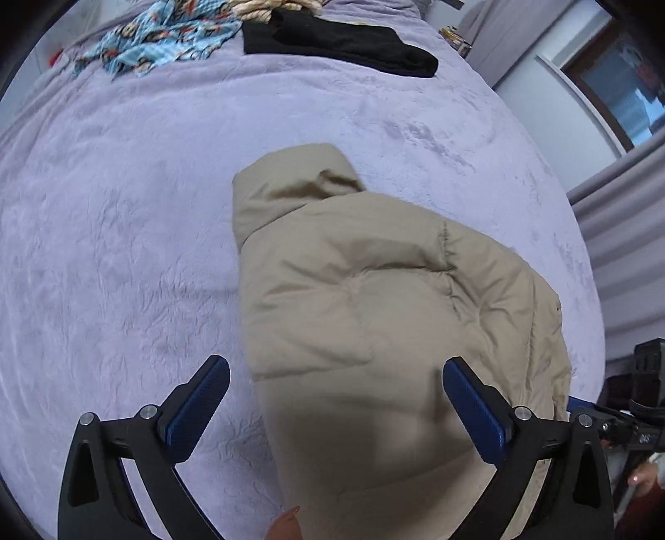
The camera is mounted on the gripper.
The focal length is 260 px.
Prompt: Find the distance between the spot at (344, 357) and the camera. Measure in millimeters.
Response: 134

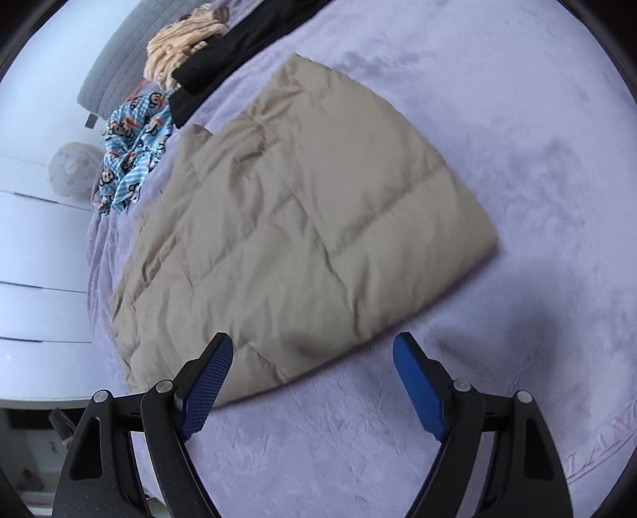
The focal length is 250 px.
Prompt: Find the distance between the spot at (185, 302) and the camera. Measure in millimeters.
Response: 198

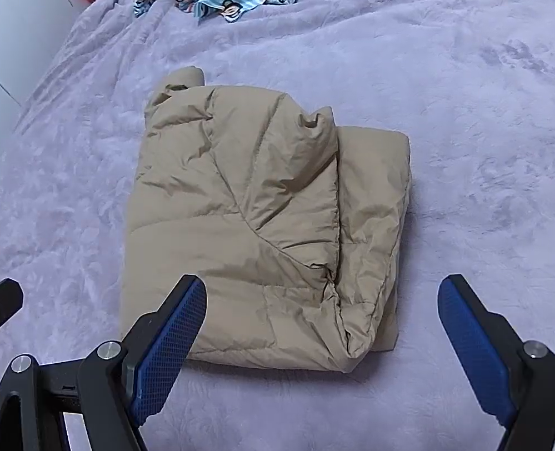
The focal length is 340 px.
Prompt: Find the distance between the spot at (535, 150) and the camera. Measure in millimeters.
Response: 334

